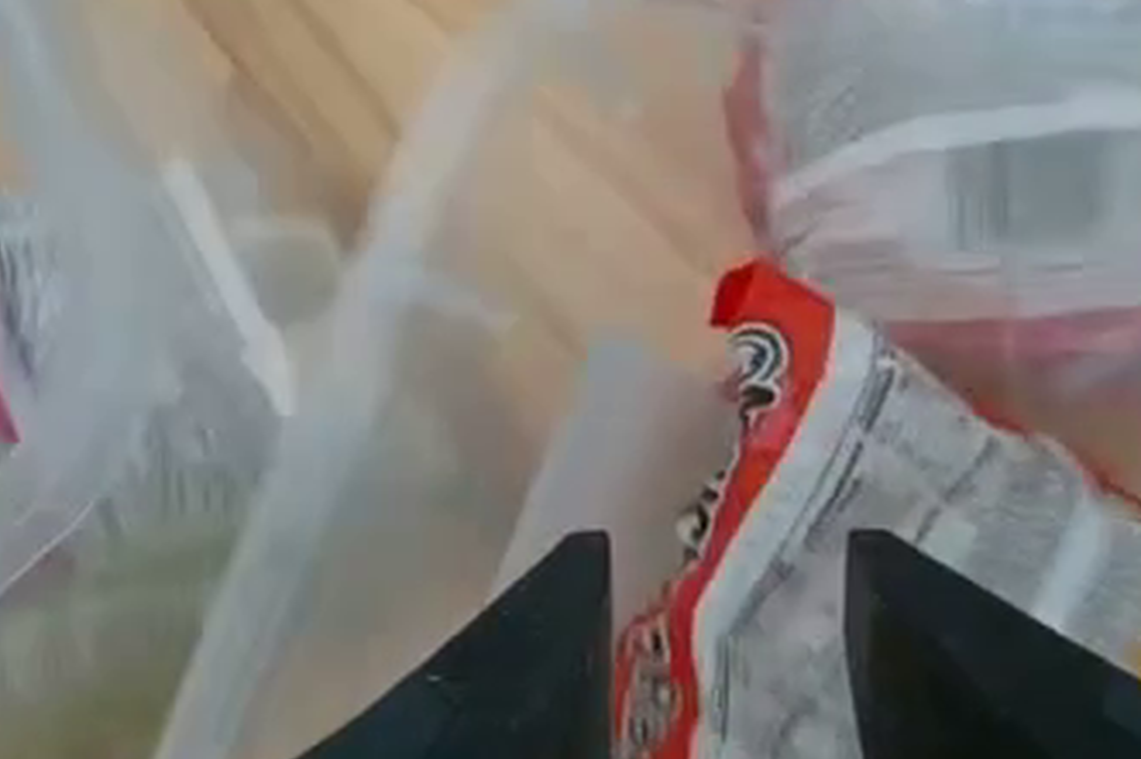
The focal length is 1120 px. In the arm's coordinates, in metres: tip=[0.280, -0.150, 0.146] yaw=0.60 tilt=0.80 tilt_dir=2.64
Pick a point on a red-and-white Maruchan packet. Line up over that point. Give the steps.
Red-and-white Maruchan packet: at (723, 688)
Going straight down, the gripper lands at: (985, 678)
Offset right in the image ~ -0.026 m
Offset up in the image ~ -0.006 m
Image right, in the arm's axes = (cos(yaw), sin(yaw)) = (cos(0.60), sin(0.60)) = (0.825, 0.565)
Image up, in the arm's axes = (-sin(yaw), cos(yaw)) = (-0.565, 0.825)
Move = offset right * image right + offset up * image up = -0.026 * (0.825, 0.565) + (-0.006) * (-0.565, 0.825) = (-0.018, -0.020) m
Target = tip + move = (0.280, -0.150) + (-0.018, -0.020) = (0.262, -0.170) m
Length of the move = sqrt((-0.018)**2 + (-0.020)**2) = 0.027 m
Lined up before the move (within 0.02 m)? 0.027 >= 0.02, so no
